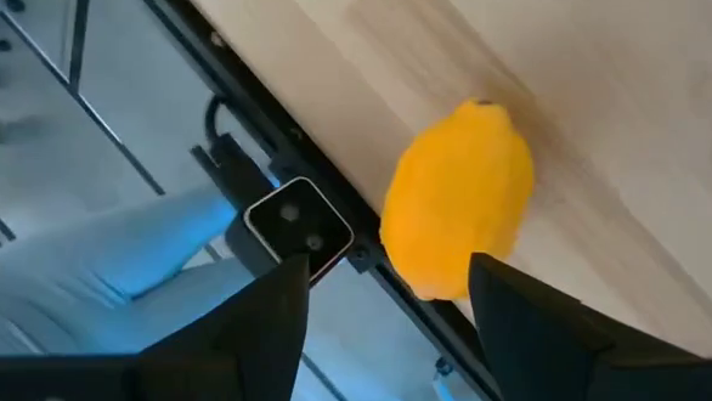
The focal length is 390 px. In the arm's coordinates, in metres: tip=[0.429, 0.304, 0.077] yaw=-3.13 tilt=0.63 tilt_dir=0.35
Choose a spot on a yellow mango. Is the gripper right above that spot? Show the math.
Yellow mango: at (457, 201)
Going straight down, the gripper lands at: (432, 229)
Offset right in the image: about 0.005 m
Offset up in the image: about 0.011 m
Image right, in the arm's axes = (cos(yaw), sin(yaw)) = (cos(-3.13), sin(-3.13)) = (-1.000, -0.012)
Image up, in the arm's axes = (-sin(yaw), cos(yaw)) = (0.012, -1.000)
Move = offset right * image right + offset up * image up = 0.005 * (-1.000, -0.012) + 0.011 * (0.012, -1.000) = (-0.005, -0.011) m
Target = tip + move = (0.429, 0.304) + (-0.005, -0.011) = (0.424, 0.293) m
Length of the move = sqrt((-0.005)^2 + (-0.011)^2) = 0.012 m
Lined up (within 0.02 m)? 0.012 < 0.02, so yes
